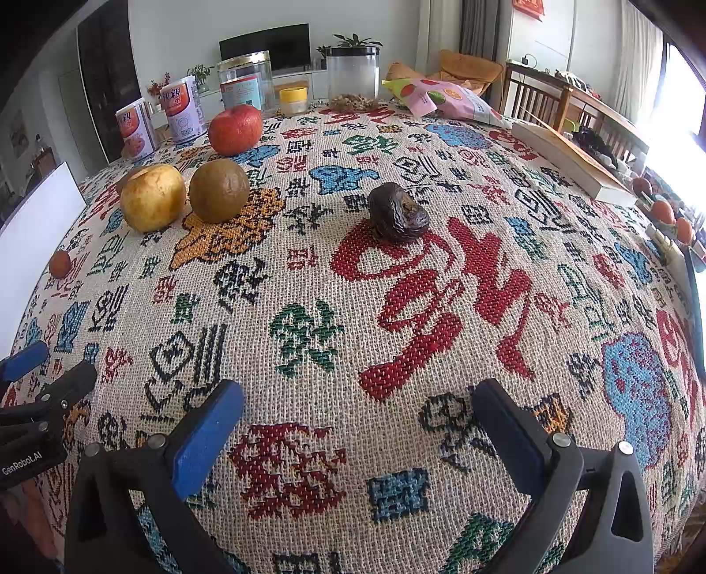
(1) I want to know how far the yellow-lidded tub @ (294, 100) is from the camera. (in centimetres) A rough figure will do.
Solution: 33
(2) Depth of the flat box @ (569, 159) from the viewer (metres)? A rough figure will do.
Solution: 0.24
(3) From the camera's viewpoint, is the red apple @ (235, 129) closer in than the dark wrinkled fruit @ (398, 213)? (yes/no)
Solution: No
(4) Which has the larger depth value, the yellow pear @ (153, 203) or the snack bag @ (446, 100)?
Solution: snack bag
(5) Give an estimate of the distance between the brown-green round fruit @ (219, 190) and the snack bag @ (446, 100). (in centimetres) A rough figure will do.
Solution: 35
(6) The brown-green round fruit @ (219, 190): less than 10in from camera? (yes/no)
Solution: Yes
